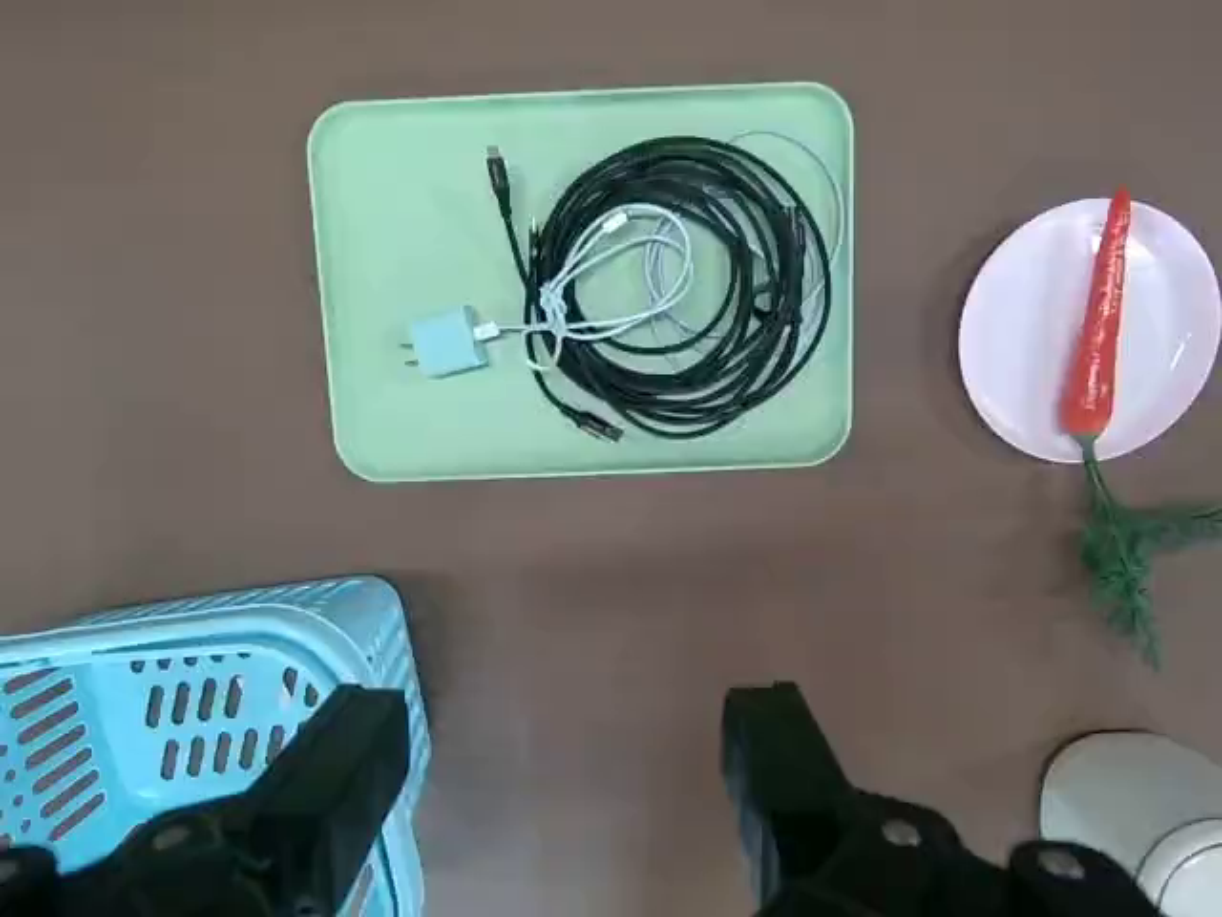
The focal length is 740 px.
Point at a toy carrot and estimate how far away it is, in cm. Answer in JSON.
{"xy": [1098, 316], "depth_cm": 51.1}
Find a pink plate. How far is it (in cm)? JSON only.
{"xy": [1012, 365], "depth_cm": 53.2}
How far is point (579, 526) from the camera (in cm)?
55.9
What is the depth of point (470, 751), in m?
0.589
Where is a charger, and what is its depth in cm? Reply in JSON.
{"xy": [449, 344], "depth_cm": 52.8}
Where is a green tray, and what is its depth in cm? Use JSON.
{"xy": [384, 191], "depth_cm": 52.2}
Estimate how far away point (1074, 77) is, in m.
0.506
